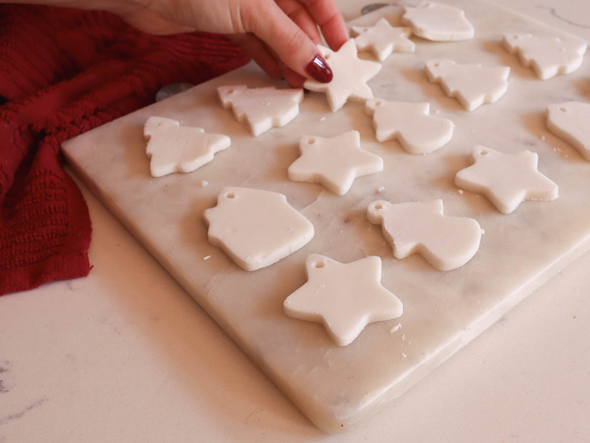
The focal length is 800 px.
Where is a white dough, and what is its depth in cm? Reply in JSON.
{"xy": [343, 296], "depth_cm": 40.7}
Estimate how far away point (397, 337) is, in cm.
39.9
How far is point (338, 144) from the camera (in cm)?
49.6
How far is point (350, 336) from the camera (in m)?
0.394
